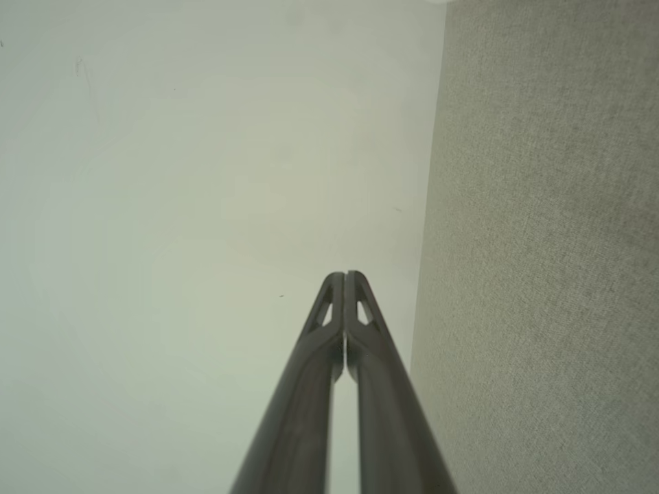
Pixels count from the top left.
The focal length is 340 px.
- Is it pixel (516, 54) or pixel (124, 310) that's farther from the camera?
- Pixel (124, 310).
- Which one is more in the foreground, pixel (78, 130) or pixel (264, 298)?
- Pixel (78, 130).
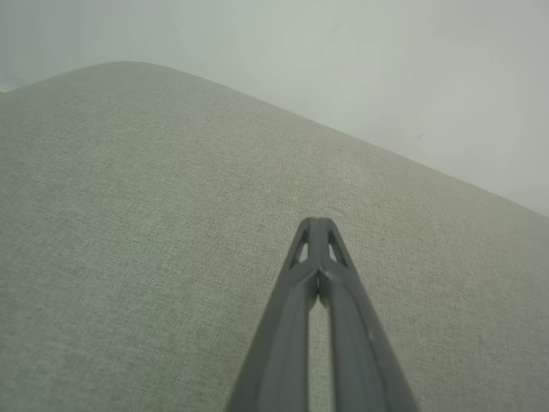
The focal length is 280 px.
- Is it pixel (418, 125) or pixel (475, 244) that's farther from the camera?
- Pixel (418, 125).
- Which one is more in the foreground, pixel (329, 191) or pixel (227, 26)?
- Pixel (329, 191).
